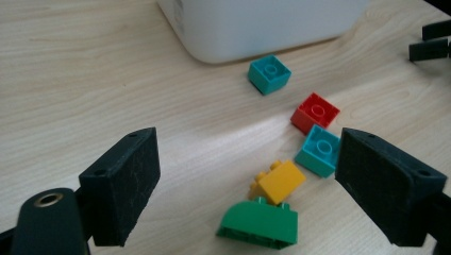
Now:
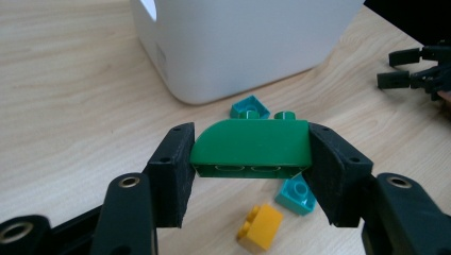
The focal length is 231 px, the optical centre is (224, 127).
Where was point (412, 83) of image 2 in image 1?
[450, 52]
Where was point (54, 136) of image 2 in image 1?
[67, 85]
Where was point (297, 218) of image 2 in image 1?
[319, 180]
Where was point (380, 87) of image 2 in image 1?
[411, 60]
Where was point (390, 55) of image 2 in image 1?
[424, 28]
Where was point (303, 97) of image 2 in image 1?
[327, 65]
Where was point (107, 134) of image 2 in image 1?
[120, 87]
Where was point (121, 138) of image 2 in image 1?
[134, 91]
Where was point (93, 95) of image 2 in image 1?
[107, 51]
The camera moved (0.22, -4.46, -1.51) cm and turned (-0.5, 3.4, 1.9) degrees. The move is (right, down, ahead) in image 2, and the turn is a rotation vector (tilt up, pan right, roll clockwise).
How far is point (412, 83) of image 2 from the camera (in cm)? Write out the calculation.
Match in image 1: (450, 52)
Lens distortion: small
With the camera's turn undone = (450, 52) rotated by (0.5, -3.4, -1.9) degrees = (423, 47)
Shift in y = 47 - 83 = -36 px
Pixels from centre = 47 - 127 = -80 px
Depth = (focal length * move down - pixels from centre * move ahead) / shift = (231 * (-4.46) - (-80) * (-1.51)) / (-36) = (-1030.26 - 120.8) / (-36) = -1151.06 / (-36) = 32.0 cm
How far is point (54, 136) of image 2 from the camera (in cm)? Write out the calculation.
Match in image 1: (67, 85)
Lens distortion: small
With the camera's turn undone = (67, 85) rotated by (0.5, -3.4, -1.9) degrees = (44, 87)
Shift in y = 87 - 136 = -49 px
Pixels from centre = 87 - 127 = -40 px
Depth = (focal length * move down - pixels from centre * move ahead) / shift = (231 * (-4.46) - (-40) * (-1.51)) / (-49) = (-1030.26 - 60.4) / (-49) = -1090.66 / (-49) = 22.3 cm
